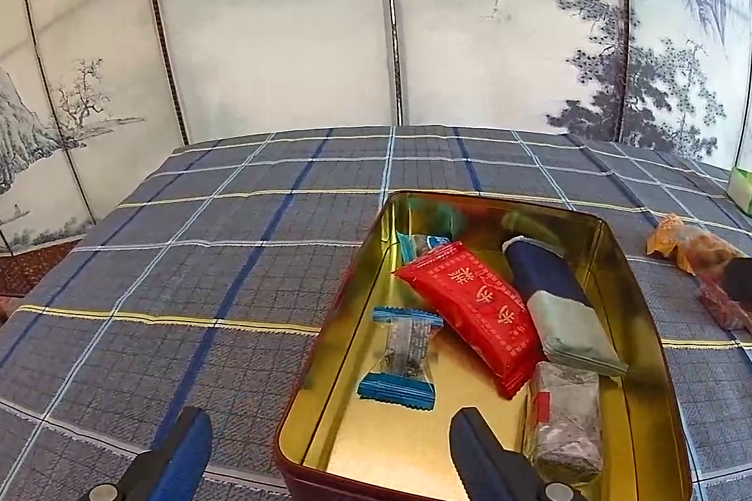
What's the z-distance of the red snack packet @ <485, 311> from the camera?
~9.1 inches

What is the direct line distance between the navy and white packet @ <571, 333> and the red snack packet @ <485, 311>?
~2.2 inches

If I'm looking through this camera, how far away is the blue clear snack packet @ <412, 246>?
~11.2 inches

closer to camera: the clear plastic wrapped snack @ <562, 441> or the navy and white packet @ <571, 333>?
The clear plastic wrapped snack

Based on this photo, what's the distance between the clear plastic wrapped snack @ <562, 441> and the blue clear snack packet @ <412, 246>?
~6.9 inches

